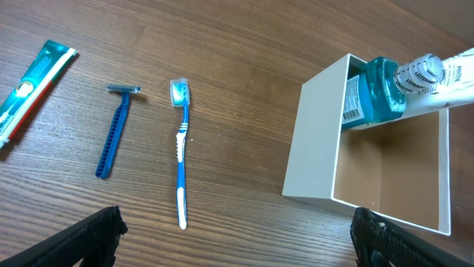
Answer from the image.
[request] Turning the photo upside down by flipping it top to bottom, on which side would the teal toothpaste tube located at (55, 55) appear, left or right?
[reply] Left.
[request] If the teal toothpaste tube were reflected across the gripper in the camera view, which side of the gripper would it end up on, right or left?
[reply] Right.
